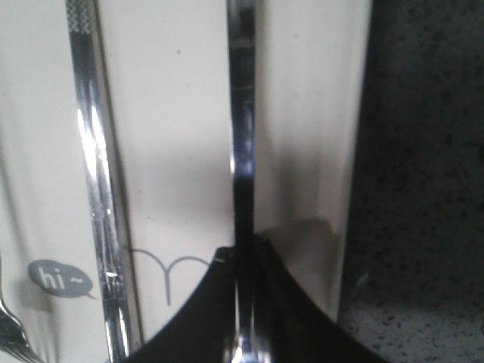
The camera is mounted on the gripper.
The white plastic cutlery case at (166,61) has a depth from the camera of 116 millimetres.
